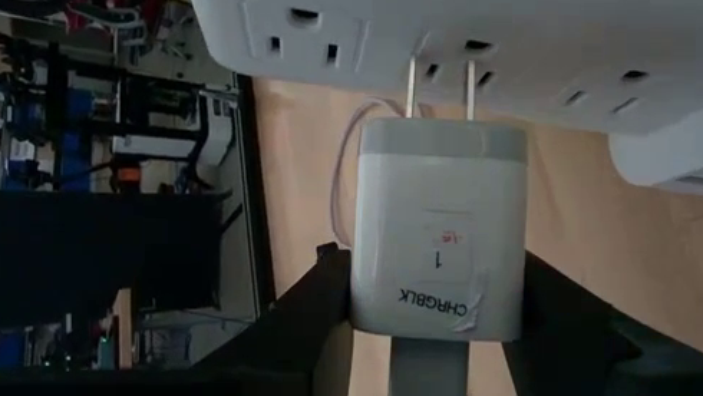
* **nearer the camera, the point at (372,213) or the point at (205,304):** the point at (372,213)
* **measured depth of the point at (211,172):** 3.86 meters
* **the point at (0,307) camera range:** 2.75 meters
* **range to the point at (385,270):** 0.08 meters
* **line length the point at (205,304) to the point at (0,307):** 1.12 meters
* **distance from camera to the point at (48,194):** 3.05 meters
* **the point at (195,260) / the point at (48,194) distance:** 1.00 meters
* **sensor-to-point at (195,260) distance:** 3.34 meters
